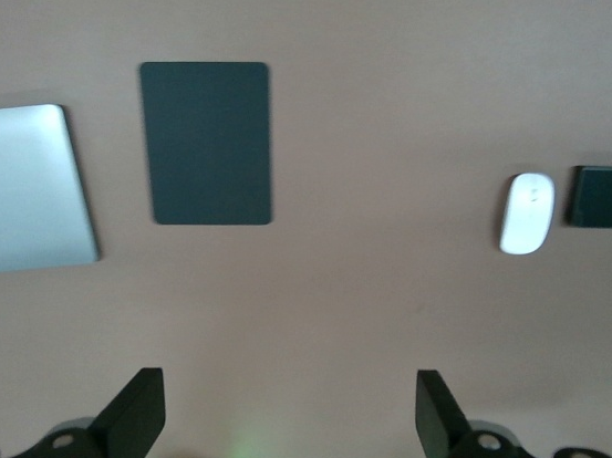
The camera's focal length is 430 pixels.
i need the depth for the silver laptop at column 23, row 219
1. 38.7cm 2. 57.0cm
2
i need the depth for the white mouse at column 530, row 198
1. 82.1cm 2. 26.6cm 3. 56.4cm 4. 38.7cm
3
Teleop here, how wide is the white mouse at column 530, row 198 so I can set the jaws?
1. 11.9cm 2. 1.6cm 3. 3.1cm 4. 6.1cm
4
